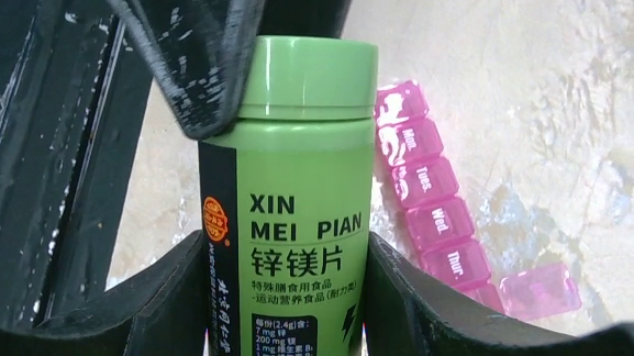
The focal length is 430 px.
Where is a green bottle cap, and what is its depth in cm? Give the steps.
Location: (302, 78)
Edges: (307, 120), (310, 37)
Apparent size = √((310 - 307)² + (120 - 37)²) = 83 px
Actual size ≈ 1.8 cm
Distance from the camera = focal length · actual size / apparent size = 430 · 1.8 / 83 = 9.3 cm
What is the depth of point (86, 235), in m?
0.305
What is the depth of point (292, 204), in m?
0.102
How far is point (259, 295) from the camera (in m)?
0.110
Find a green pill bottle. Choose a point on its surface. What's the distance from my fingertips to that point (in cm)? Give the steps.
Where the fingertips would meet: at (287, 241), depth ≈ 14.9 cm
Green pill bottle: at (286, 181), depth ≈ 10.1 cm
Forward = object depth - fingertip depth = 10.1 - 14.9 = -4.8 cm
Right of the fingertips ≈ 0.0 cm
Down from the fingertips ≈ -2.0 cm
Straight-line distance = √(forward² + right² + down²) = √((-4.8)² + 0.0² + (-2.0)²) = 5.2 cm
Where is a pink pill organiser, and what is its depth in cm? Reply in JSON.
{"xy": [410, 146], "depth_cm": 28.7}
